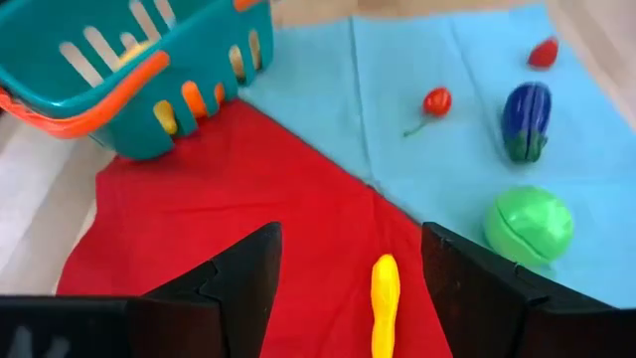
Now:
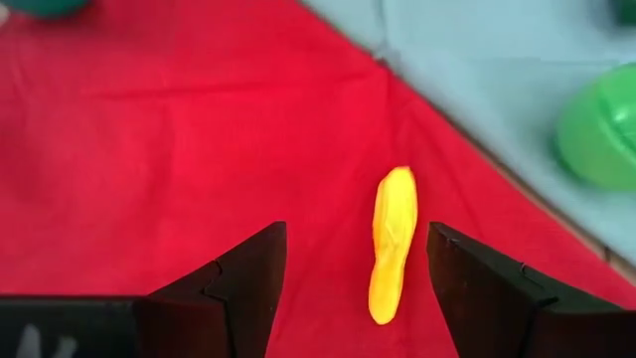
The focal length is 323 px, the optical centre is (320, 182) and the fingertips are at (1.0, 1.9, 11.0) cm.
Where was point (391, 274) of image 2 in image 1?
[386, 328]
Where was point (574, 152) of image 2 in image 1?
[493, 241]
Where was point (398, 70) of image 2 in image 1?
[380, 191]
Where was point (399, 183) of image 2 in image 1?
[387, 264]
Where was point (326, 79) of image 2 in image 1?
[333, 198]
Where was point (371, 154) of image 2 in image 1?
[365, 248]
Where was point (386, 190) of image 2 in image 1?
[377, 269]
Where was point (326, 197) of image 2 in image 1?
[337, 278]
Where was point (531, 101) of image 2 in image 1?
[465, 209]
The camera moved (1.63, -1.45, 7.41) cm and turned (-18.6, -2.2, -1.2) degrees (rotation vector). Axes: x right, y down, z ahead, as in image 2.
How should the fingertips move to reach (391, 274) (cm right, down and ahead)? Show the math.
In image 1: (386, 328)
Lens distortion: small
Without the rotation = (386, 328) rotated by (18.6, 2.2, 1.2) degrees = (391, 216)
Parallax in y = 216 - 274 = -58 px
Pixels from centre = 216 - 182 = 34 px
Depth = (focal length × move down - pixels from centre × move ahead) / parallax = (323 × (-1.45) - 34 × 7.41) / (-58) = (-468.35 - 251.94) / (-58) = -720.29 / (-58) = 12.4 cm
Right of the camera = (x - centre x) × depth / focal length = (391 - 320) × 12.4 / 323 = 2.7 cm
Down from the camera = (y - centre y) × depth / focal length = (274 - 182) × 12.4 / 323 = 3.5 cm
Offset = (right, down, depth) - fingertips = (2.7, 3.5, 12.4) - (1.0, 1.9, 11.0) = (1.7, 1.6, 1.4) cm
Between the fingers? no
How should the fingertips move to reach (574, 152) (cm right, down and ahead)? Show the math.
In image 1: (493, 241)
Lens distortion: small
Without the rotation = (493, 241) rotated by (18.6, 2.2, 1.2) degrees = (508, 139)
Parallax in x = 508 - 574 = -66 px
Pixels from centre = 508 - 320 = 188 px
Depth = (focal length × move right - pixels from centre × move ahead) / parallax = (323 × 1.63 - 188 × 7.41) / (-66) = (526.49 - 1393.08) / (-66) = -866.59 / (-66) = 13.1 cm
Right of the camera = (x - centre x) × depth / focal length = (574 - 320) × 13.1 / 323 = 10.3 cm
Down from the camera = (y - centre y) × depth / focal length = (152 - 182) × 13.1 / 323 = -1.2 cm
Offset = (right, down, depth) - fingertips = (10.3, -1.2, 13.1) - (1.0, 1.9, 11.0) = (9.3, -3.1, 2.1) cm
Between the fingers? no
